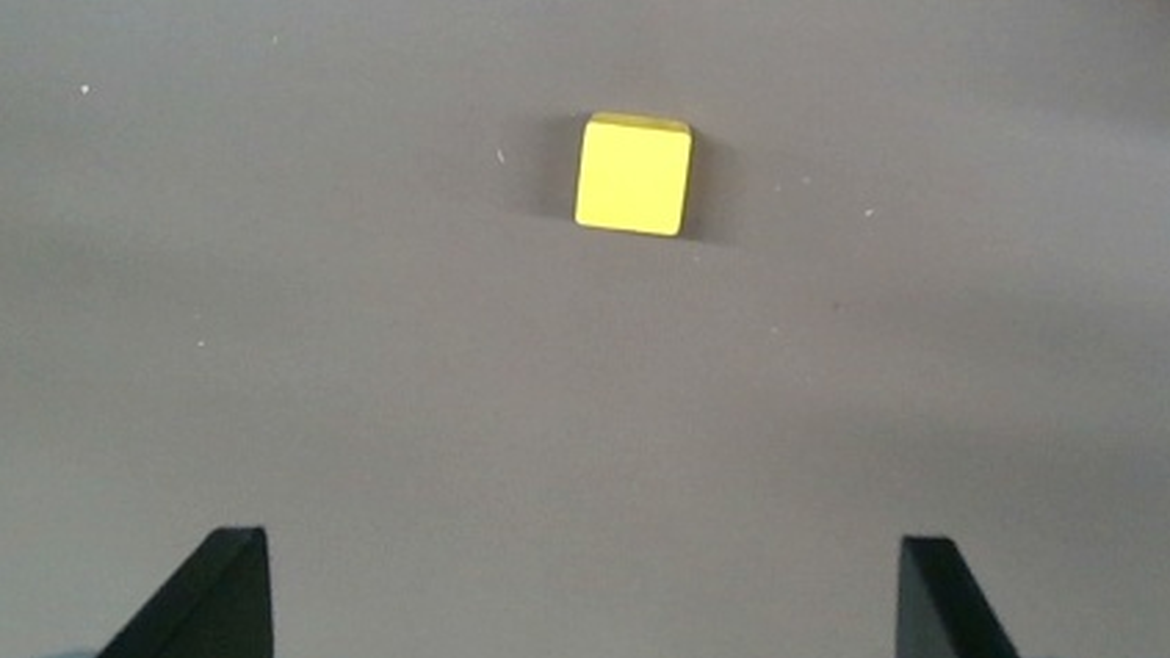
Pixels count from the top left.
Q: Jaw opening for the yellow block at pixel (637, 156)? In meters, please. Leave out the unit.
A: 0.049
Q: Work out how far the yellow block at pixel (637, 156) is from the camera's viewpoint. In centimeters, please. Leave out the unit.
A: 50.9
